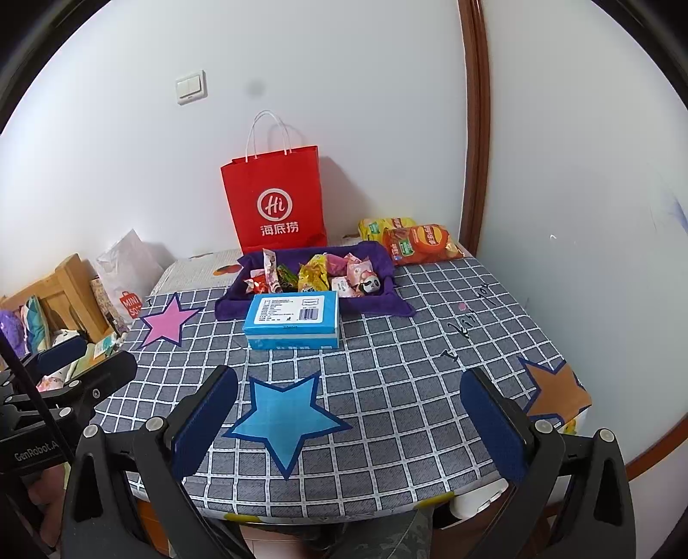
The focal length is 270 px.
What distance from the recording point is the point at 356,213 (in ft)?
2.511

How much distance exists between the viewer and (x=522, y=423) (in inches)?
2.63

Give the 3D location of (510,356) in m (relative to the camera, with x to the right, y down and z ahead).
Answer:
(0.275, 0.109, 0.382)

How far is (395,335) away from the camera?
0.449m

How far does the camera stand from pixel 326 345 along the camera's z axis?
1.404 feet

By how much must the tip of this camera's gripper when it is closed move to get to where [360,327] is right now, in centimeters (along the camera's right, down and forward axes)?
(1.9, 2.7, 34.4)

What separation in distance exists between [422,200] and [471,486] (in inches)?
29.65

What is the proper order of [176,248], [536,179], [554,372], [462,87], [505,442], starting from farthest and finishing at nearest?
[176,248] → [462,87] → [536,179] → [554,372] → [505,442]

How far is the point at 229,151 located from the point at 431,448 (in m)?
0.786

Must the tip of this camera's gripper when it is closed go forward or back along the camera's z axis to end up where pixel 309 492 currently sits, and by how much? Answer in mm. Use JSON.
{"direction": "forward", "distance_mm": 113}

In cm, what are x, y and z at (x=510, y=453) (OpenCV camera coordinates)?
(5.4, 5.4, 6.4)

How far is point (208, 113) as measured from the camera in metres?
0.511

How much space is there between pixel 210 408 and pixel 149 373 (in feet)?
1.488

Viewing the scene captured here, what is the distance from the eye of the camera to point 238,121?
21.44 inches

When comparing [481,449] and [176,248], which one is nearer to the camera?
[481,449]

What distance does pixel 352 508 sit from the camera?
22.7cm

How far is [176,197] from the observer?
628 millimetres

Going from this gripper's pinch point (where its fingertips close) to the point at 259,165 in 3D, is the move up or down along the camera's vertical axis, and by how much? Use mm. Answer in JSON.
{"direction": "up", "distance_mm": 323}

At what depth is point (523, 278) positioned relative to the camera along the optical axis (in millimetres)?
611

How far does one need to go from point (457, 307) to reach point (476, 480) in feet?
1.088

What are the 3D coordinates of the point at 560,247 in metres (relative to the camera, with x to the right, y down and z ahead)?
(0.479, -0.102, 0.453)

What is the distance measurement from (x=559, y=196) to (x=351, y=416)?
23.85 inches

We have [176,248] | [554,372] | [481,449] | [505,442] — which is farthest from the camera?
[176,248]

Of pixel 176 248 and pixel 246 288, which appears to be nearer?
pixel 246 288

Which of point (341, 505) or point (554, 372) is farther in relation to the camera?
point (554, 372)

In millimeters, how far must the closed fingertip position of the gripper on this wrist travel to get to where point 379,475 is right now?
229

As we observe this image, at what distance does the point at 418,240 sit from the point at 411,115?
371 mm
